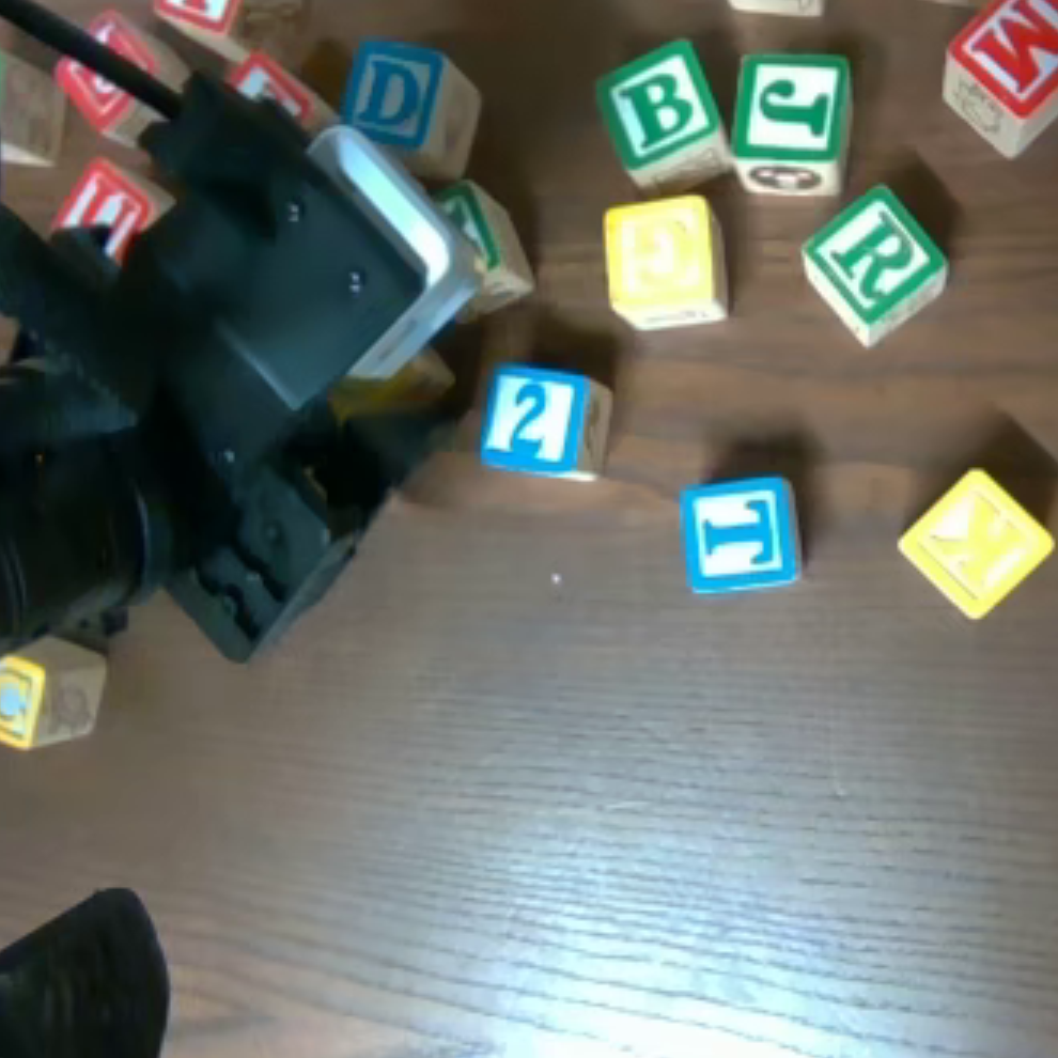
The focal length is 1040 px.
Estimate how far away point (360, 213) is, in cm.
21.7
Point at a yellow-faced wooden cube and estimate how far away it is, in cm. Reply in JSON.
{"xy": [665, 242], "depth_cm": 29.8}
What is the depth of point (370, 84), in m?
0.317
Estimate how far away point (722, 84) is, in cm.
32.4
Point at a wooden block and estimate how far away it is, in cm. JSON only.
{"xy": [870, 258], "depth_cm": 28.5}
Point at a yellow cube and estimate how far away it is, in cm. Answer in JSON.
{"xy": [976, 540], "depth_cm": 28.1}
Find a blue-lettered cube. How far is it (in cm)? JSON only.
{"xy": [742, 540], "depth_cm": 29.4}
